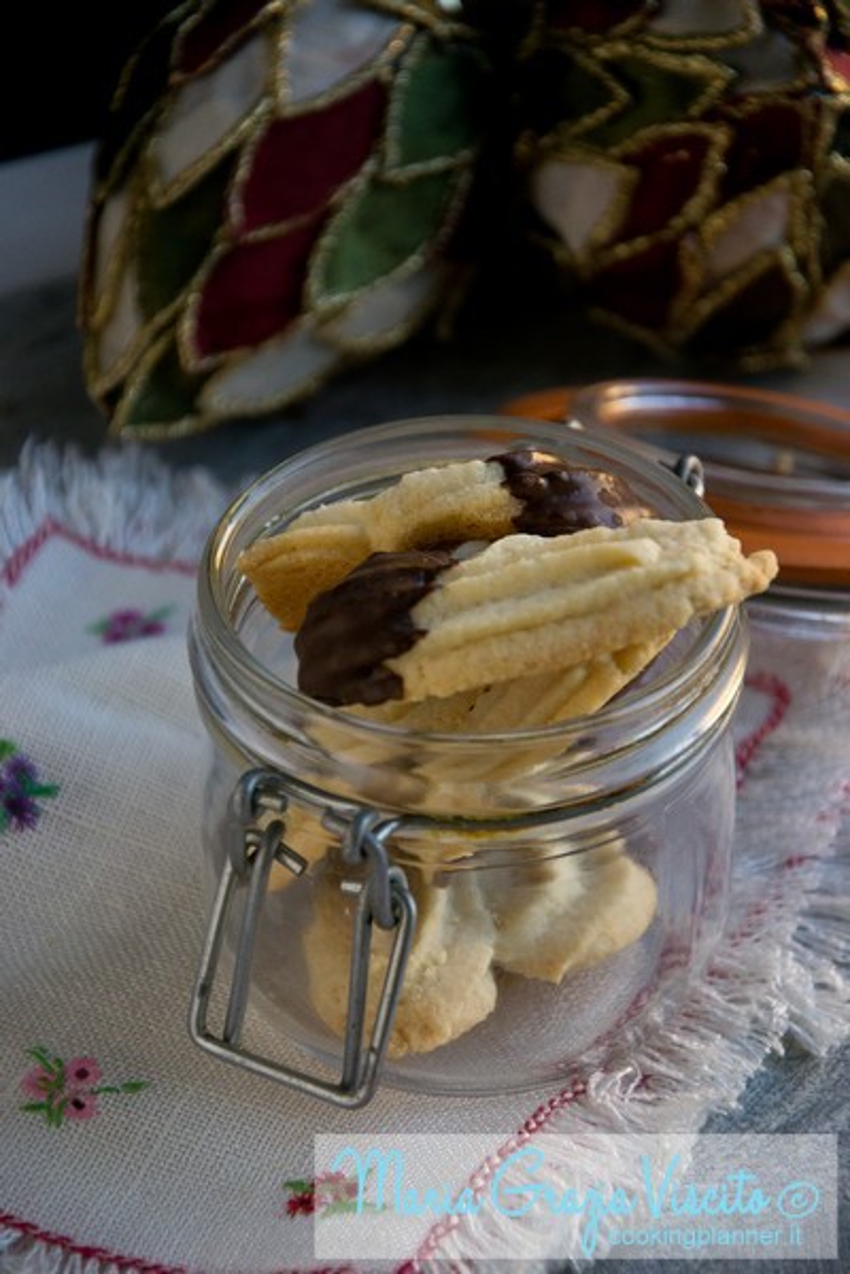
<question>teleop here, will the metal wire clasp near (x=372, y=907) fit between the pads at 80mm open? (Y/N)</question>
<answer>Y</answer>
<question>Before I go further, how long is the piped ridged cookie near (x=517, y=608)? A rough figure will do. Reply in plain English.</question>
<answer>Judging from the image, the piped ridged cookie near (x=517, y=608) is about 75mm long.</answer>
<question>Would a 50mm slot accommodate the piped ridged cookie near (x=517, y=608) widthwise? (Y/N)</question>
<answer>Y</answer>
